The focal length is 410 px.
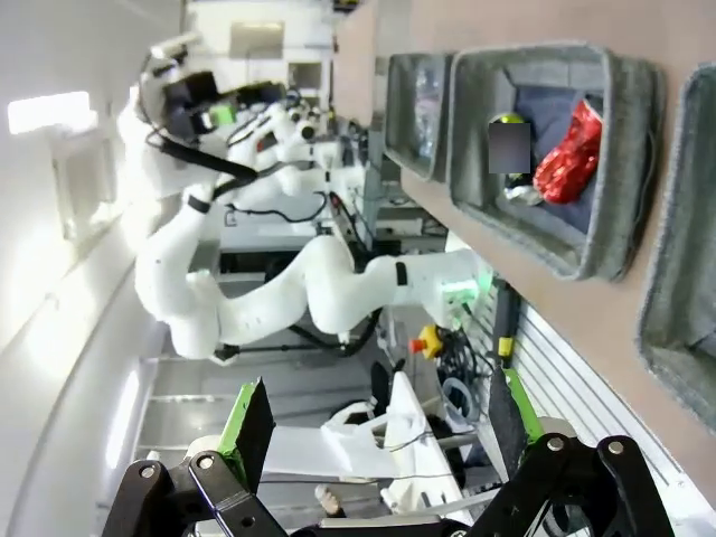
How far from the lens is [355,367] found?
4.33m

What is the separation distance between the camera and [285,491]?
2691 millimetres

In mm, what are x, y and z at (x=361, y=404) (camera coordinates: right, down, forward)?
(49, 1057, 3327)

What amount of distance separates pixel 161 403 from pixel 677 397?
3.93 meters

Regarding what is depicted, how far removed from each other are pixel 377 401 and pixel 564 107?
3.16 m

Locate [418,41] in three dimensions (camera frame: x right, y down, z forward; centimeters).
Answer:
(14.3, -53.9, 82.2)

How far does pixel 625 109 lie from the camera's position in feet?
0.87

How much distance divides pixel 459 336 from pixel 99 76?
3231mm

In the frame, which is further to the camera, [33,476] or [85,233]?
[85,233]

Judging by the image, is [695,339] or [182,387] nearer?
[695,339]

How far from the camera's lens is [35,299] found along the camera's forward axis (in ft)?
5.84

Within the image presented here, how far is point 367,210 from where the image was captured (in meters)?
1.93

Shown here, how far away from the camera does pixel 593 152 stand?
34.4cm

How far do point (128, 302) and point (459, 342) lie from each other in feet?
10.16

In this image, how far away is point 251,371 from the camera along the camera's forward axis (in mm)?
4026

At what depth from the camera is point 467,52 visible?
0.45m

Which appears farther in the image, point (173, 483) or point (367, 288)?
point (367, 288)

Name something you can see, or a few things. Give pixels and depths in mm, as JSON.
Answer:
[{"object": "red stop button", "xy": [427, 337], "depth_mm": 1121}]
